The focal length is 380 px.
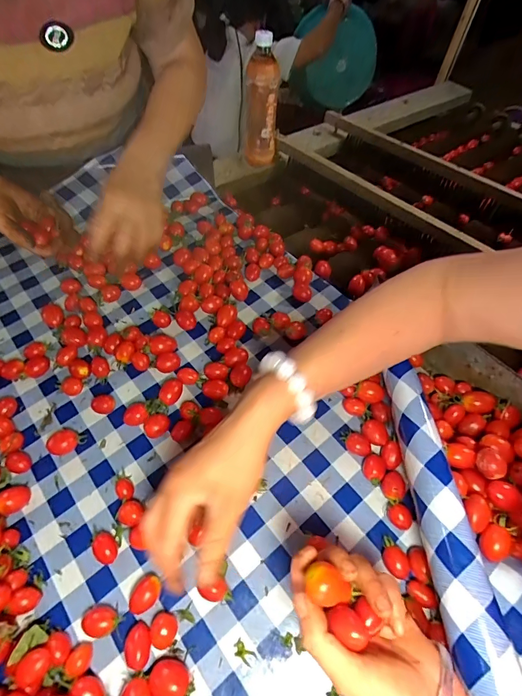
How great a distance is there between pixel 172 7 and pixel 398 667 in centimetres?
78.0

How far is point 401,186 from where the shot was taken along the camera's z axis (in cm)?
87.9

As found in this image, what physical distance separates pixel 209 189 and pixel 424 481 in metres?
0.613

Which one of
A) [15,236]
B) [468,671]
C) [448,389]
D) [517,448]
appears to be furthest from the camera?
[15,236]

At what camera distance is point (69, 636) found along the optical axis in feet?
1.169

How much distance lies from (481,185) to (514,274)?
1.835 feet

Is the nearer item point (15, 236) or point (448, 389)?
point (448, 389)

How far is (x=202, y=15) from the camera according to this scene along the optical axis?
171.1 centimetres

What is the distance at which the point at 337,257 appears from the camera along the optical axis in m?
0.706

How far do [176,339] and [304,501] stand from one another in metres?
0.275

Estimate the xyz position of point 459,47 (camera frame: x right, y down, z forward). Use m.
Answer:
(0.559, -0.847, 1.082)

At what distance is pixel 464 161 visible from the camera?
1.079 metres

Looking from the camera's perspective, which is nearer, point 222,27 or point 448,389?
point 448,389

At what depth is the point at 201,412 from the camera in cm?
45.8

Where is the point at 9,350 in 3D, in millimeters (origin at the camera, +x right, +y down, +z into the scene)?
(-354, 3, 540)

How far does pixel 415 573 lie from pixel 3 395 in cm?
52.6

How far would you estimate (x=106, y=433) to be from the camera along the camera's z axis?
1.536ft

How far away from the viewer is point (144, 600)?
0.360 meters

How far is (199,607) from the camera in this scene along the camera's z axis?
0.366 m

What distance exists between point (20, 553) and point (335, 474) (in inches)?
13.36

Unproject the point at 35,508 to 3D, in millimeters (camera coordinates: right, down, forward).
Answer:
(-248, 177, 422)

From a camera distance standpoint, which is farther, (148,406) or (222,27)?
(222,27)

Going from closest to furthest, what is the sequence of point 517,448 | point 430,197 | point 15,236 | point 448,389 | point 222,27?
point 517,448, point 448,389, point 15,236, point 430,197, point 222,27
